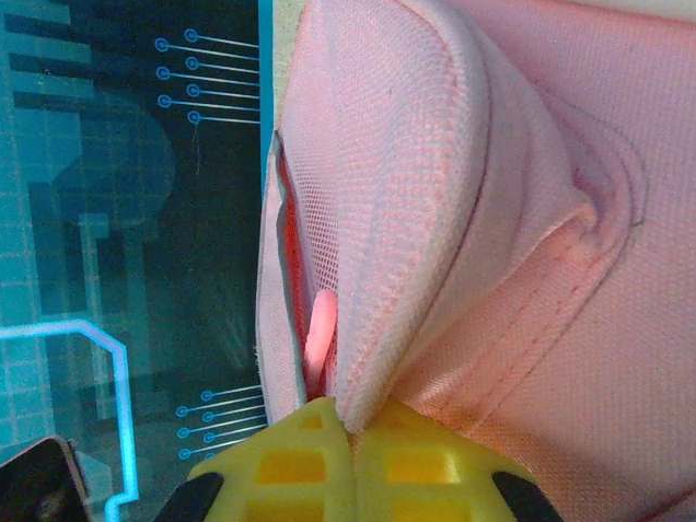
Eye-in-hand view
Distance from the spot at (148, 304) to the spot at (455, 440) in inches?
25.2 inches

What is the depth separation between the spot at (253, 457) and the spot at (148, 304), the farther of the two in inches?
22.1 inches

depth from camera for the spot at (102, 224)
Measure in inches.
23.0 inches

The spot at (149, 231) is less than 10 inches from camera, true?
no

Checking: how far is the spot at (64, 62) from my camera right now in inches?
21.2 inches

